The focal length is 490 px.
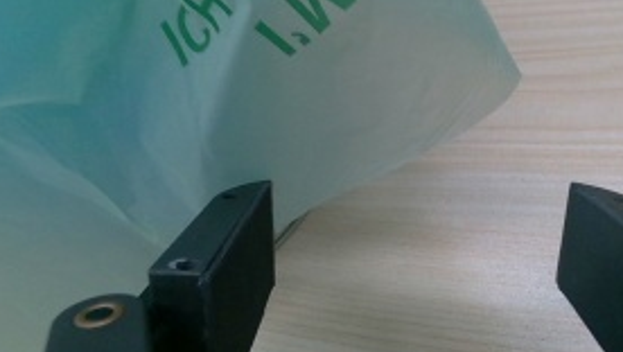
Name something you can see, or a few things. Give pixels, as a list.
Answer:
- bag (116, 77)

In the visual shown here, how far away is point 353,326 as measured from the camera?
137 mm

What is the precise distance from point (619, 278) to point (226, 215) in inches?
2.67

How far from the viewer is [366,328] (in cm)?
13.5

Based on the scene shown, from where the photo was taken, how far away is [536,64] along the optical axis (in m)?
0.178

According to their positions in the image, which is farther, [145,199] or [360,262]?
[360,262]

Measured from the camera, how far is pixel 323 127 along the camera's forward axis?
0.102m

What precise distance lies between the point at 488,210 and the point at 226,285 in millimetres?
97

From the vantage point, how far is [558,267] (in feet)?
0.385

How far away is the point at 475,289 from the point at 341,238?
0.045 metres

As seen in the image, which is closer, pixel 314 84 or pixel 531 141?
pixel 314 84

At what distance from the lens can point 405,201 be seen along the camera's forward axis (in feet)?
0.520

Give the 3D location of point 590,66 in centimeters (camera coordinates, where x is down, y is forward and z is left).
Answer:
(-4.0, 16.9, -10.3)

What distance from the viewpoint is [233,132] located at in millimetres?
93

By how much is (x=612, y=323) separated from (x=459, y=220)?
70 millimetres

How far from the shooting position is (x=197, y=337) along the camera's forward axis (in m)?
0.071

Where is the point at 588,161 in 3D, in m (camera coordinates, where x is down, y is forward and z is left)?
(-0.005, 0.145, -0.087)

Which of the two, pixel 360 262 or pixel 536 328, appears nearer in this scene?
pixel 536 328
